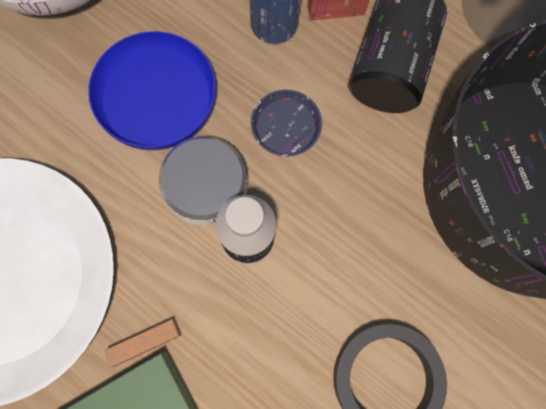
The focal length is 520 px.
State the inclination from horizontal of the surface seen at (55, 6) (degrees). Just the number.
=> 81
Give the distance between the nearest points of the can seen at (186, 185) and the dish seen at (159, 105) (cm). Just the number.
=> 0.4
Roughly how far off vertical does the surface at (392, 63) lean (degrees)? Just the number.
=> 82
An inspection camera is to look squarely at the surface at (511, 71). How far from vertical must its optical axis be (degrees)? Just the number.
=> 84
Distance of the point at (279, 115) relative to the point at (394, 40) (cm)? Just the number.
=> 13.7
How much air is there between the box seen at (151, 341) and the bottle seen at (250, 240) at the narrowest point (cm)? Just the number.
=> 7.9
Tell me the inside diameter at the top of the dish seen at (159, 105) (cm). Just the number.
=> 12.5
